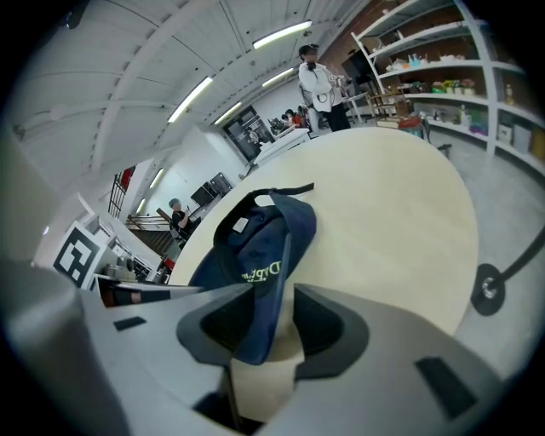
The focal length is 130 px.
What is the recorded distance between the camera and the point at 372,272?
0.345 feet

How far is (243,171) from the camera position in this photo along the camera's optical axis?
5036 millimetres

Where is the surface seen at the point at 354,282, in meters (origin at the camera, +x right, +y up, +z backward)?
(0.081, -0.061, -0.110)

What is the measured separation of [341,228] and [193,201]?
554.7 cm

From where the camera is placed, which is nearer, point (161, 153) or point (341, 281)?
point (341, 281)

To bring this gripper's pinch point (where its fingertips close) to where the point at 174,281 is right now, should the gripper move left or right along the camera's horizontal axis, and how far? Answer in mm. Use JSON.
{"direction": "left", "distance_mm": 347}

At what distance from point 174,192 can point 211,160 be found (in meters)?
2.306

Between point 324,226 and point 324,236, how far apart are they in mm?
18

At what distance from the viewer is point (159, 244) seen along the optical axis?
151.91 inches

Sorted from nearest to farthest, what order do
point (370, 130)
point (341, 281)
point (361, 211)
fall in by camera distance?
1. point (341, 281)
2. point (361, 211)
3. point (370, 130)

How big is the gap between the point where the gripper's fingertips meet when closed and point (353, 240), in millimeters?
115

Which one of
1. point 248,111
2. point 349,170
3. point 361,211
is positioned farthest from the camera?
point 248,111

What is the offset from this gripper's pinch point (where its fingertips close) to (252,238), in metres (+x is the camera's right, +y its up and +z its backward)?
(-0.031, 0.023, -0.119)

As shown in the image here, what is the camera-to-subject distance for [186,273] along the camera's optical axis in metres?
0.345

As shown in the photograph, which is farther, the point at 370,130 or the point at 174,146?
the point at 174,146

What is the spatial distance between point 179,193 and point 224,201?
5.559m

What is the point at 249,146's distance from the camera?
531.9 centimetres

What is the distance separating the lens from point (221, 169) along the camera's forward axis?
432.0 centimetres

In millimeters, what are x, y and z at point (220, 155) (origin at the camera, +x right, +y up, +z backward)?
(-1836, 2282, -4001)

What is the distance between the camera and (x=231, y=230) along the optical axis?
253 mm

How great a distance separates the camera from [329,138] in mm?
495

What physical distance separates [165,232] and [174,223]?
324.8 centimetres

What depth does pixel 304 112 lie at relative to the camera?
2.779 m

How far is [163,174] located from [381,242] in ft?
21.102

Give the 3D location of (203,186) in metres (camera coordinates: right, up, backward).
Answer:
(-2.507, 1.227, -4.205)

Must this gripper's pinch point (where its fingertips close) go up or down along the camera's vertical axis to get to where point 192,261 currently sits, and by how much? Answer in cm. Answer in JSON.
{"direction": "down", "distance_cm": 8.5}
